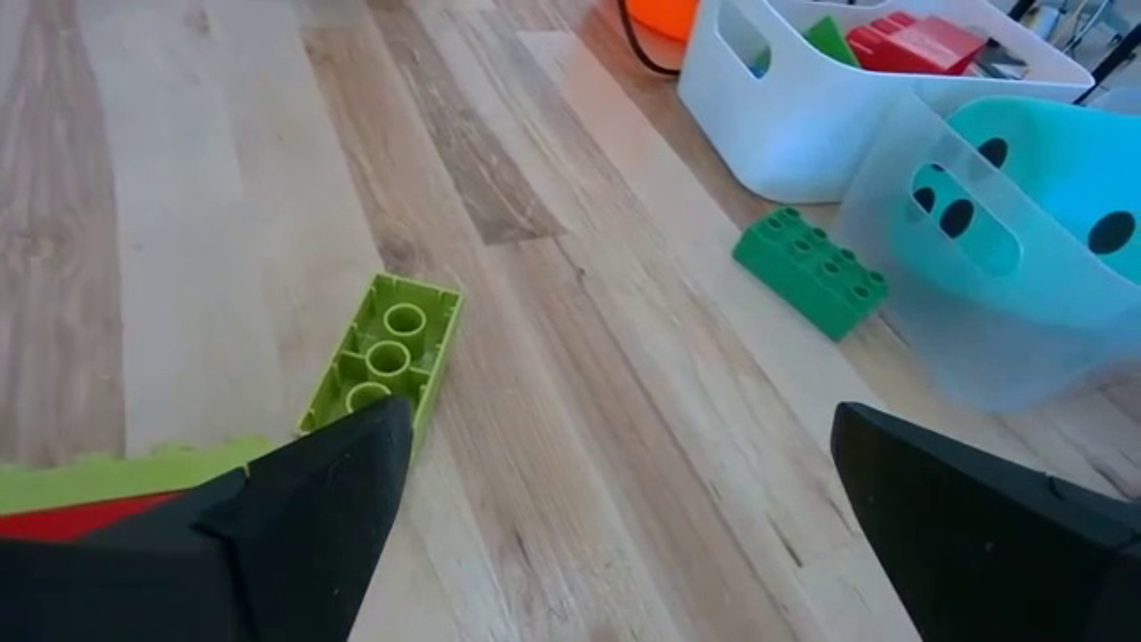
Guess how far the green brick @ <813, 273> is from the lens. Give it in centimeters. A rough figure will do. 26
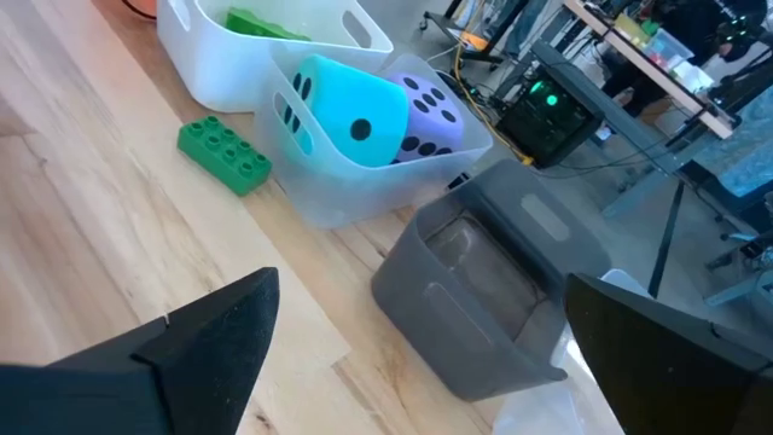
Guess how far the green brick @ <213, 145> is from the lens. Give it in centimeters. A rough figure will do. 29
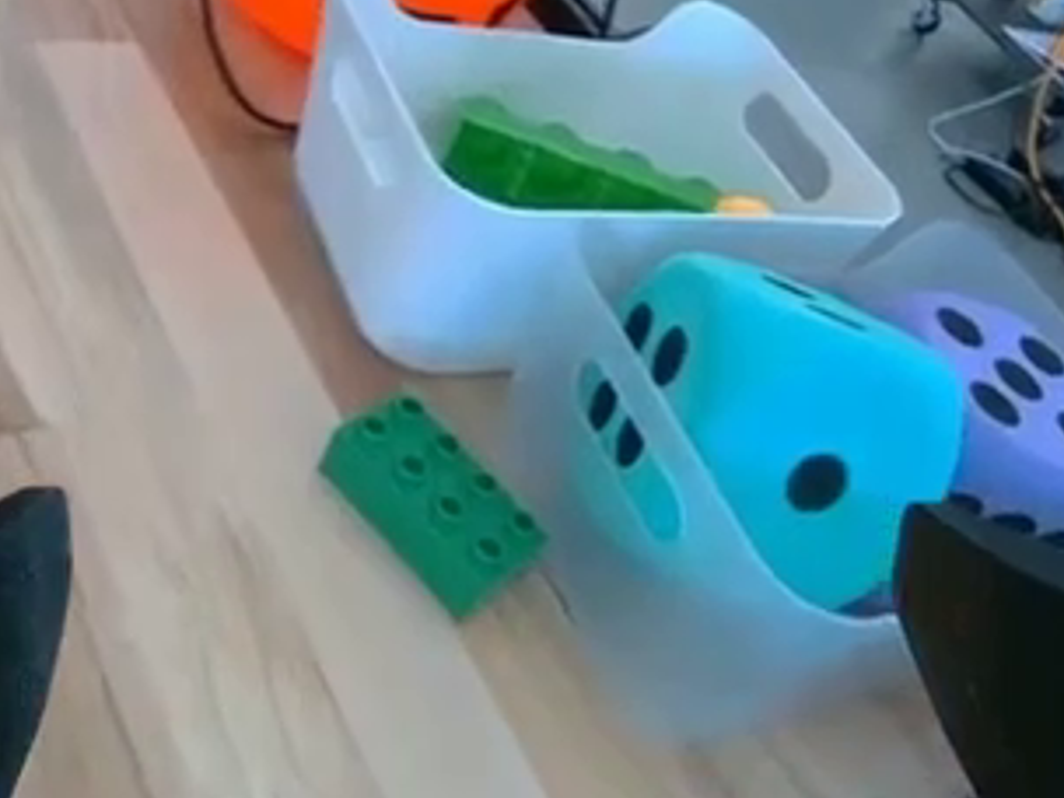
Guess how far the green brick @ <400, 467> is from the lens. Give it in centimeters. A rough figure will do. 33
